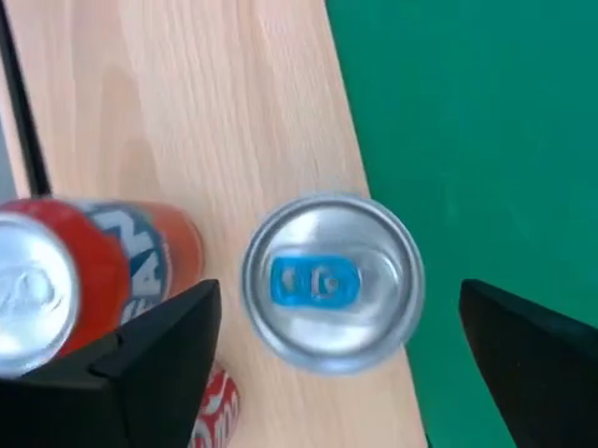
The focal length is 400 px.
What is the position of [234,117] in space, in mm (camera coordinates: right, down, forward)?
(-40, -66, 250)

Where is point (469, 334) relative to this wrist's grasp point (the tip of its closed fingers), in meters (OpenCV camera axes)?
(0.032, 0.008, -0.008)

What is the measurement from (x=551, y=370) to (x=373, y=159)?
24.5 centimetres

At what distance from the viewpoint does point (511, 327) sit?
83 millimetres

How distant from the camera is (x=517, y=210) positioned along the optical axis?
28.9 cm

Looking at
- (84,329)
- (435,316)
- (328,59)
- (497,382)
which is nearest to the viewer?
(497,382)

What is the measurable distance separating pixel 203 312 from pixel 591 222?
29.7cm

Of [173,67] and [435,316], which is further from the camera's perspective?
[435,316]

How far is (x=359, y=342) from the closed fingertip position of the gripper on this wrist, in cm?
3.4

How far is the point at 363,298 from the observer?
0.14 meters

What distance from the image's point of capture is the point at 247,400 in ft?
0.83

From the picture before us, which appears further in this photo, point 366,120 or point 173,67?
point 366,120

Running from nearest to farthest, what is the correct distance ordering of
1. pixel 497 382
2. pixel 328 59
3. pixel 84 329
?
pixel 497 382 → pixel 84 329 → pixel 328 59

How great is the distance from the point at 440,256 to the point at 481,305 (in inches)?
8.38

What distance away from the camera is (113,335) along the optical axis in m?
0.07

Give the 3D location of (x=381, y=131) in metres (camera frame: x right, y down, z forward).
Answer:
(0.062, -0.070, 0.304)

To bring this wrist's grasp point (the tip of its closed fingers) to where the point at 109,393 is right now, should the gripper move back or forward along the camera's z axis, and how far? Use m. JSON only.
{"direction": "back", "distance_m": 0.053}

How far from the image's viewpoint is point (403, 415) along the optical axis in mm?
259

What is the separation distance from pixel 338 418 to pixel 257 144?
0.18m

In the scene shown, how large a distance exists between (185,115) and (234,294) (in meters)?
0.12

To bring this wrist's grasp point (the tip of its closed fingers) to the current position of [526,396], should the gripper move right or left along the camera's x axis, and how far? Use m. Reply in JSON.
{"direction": "right", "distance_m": 0.034}

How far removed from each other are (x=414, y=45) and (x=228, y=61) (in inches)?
5.59

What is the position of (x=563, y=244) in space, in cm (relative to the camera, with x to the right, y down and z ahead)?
(18.9, 1.5, 28.4)

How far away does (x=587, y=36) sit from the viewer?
0.919 feet

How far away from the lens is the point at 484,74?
11.46 inches

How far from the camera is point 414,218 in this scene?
11.80 inches

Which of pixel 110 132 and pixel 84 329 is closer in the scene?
pixel 84 329
